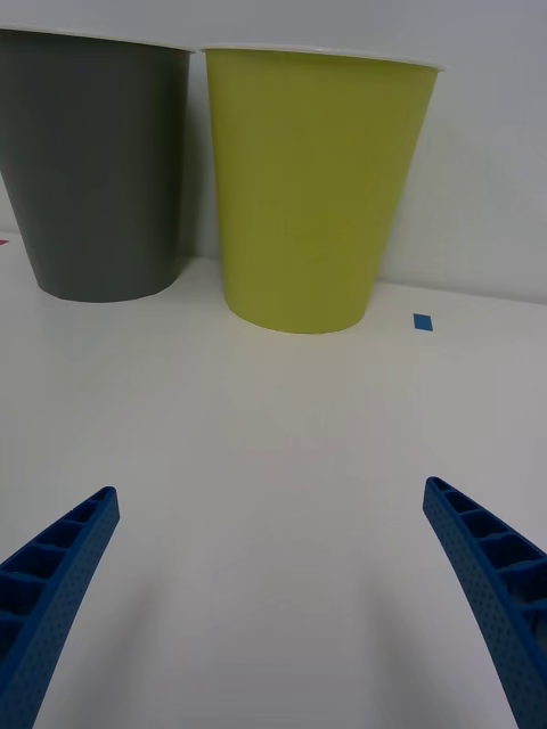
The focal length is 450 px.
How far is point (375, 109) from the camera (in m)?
0.324
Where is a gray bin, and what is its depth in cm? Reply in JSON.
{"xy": [96, 171], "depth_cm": 38.8}
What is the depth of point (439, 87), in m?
0.454
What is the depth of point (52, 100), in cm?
34.9
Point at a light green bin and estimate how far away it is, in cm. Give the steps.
Position in the image: (309, 193)
Edges: (305, 332), (322, 54)
Size in pixels = √((322 − 305)² + (332 − 54)²) = 279 px
Real size ≈ 22.6 cm
Depth = focal length × real size ÷ size in pixels = 450 × 22.6 ÷ 279 = 36.5 cm
